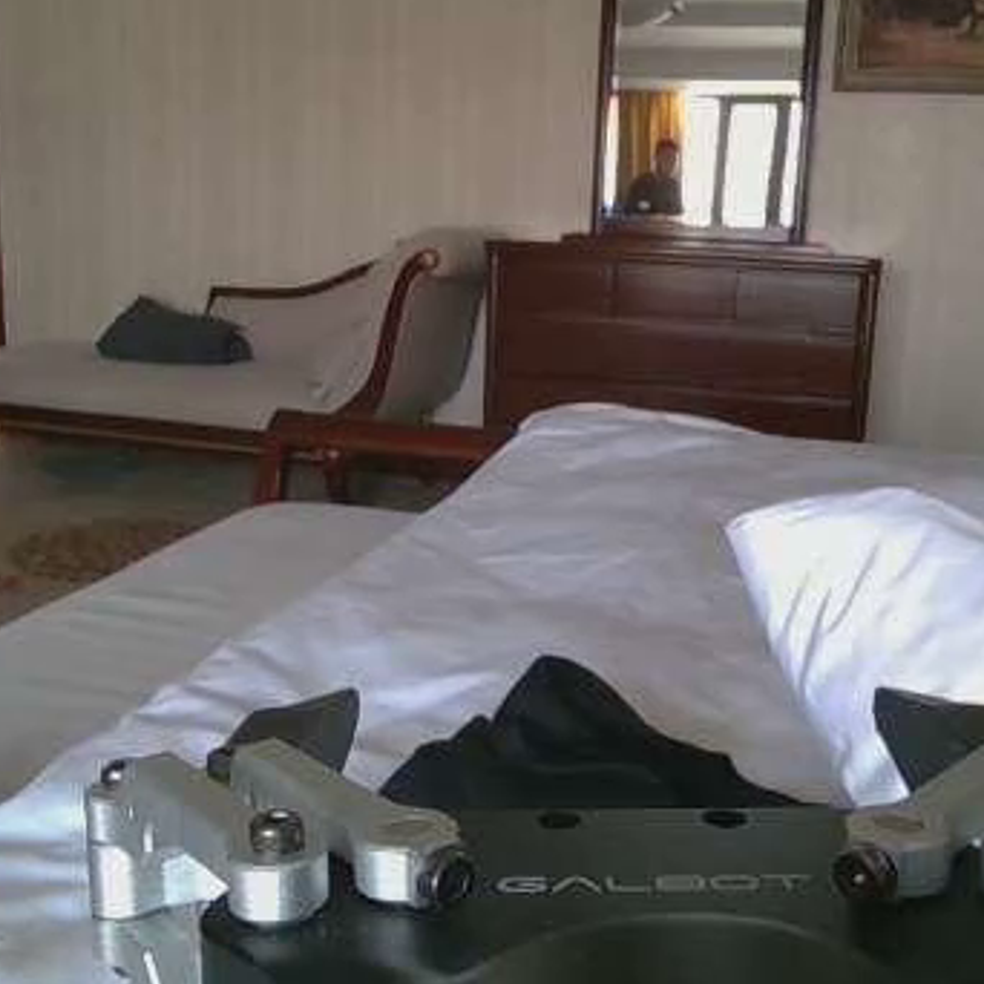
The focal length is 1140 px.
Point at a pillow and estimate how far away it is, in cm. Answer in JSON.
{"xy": [159, 335], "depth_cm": 376.8}
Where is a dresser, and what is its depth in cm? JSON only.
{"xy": [740, 335], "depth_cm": 320.5}
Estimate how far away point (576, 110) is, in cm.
364.1
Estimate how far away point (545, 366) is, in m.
3.36
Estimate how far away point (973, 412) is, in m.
3.52
